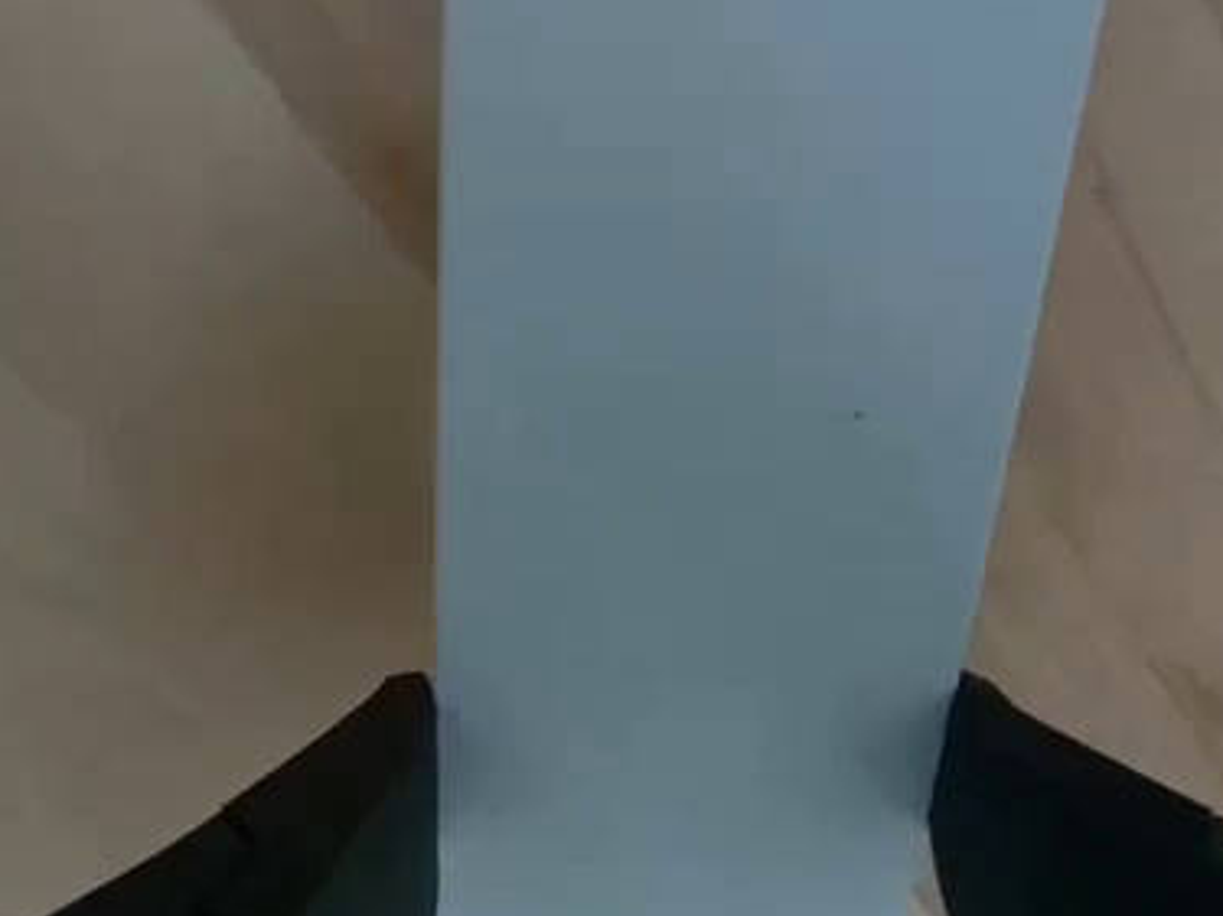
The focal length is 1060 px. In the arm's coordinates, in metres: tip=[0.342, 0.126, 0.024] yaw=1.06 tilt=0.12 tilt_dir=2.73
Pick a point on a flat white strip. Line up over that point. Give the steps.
Flat white strip: pixel (764, 428)
Spot straight below the gripper: (676, 710)
Offset right in the picture: about 0.006 m
Offset up in the picture: about 0.031 m
Picture right, in the arm's axes = (cos(yaw), sin(yaw)) = (cos(1.06), sin(1.06)) = (0.489, 0.872)
Picture up, in the arm's axes = (-sin(yaw), cos(yaw)) = (-0.872, 0.489)
Move = offset right * picture right + offset up * picture up = 0.006 * (0.489, 0.872) + 0.031 * (-0.872, 0.489) = (-0.024, 0.020) m
New position = tip + move = (0.342, 0.126) + (-0.024, 0.020) = (0.318, 0.146) m
Length of the move = sqrt((-0.024)^2 + 0.020^2) = 0.031 m
Lined up already (within 0.02 m)? 0.031 >= 0.02, so no
